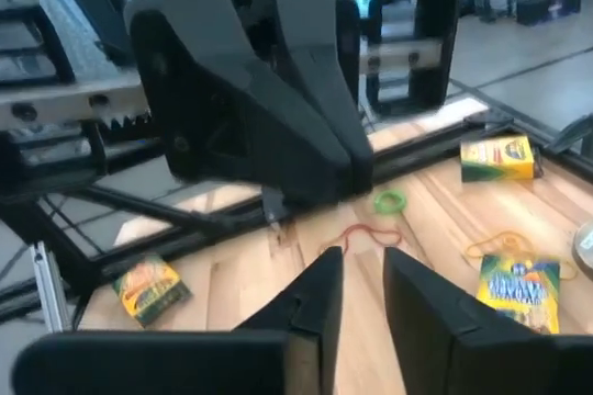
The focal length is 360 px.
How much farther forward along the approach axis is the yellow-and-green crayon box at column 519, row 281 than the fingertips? 20 centimetres
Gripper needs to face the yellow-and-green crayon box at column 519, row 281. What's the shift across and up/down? 17 centimetres to the right, 14 centimetres down
